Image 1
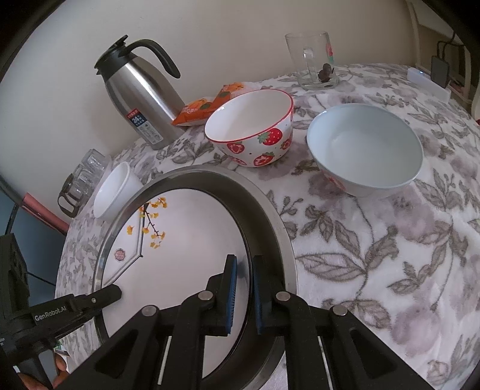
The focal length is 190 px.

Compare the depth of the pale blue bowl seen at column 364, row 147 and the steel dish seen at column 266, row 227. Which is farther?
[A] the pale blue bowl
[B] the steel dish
A
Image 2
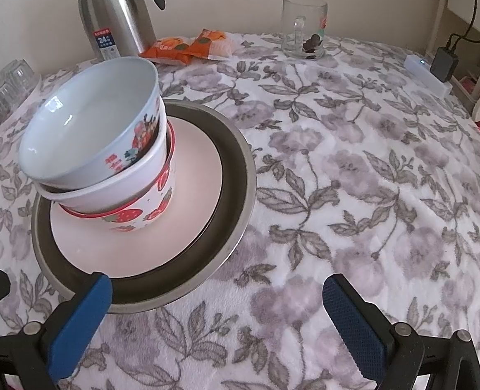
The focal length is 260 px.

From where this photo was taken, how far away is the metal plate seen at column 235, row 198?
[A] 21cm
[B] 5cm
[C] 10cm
A
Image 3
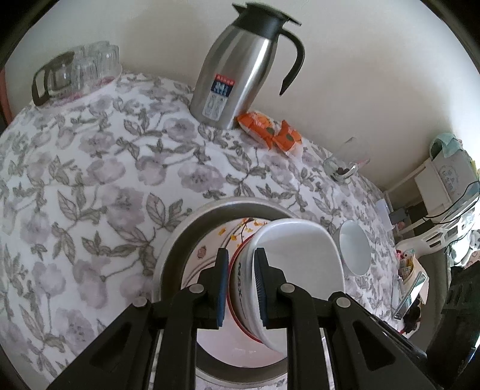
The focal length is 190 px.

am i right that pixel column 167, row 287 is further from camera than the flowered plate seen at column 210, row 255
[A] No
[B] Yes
A
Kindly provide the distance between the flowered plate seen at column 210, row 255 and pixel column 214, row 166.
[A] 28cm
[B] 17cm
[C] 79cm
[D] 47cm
B
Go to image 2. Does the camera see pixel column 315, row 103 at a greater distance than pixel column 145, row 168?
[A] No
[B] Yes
B
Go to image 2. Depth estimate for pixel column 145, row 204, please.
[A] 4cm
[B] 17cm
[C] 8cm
B
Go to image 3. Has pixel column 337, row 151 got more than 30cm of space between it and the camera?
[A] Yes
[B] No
A
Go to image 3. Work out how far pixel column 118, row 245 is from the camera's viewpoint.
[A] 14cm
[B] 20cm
B
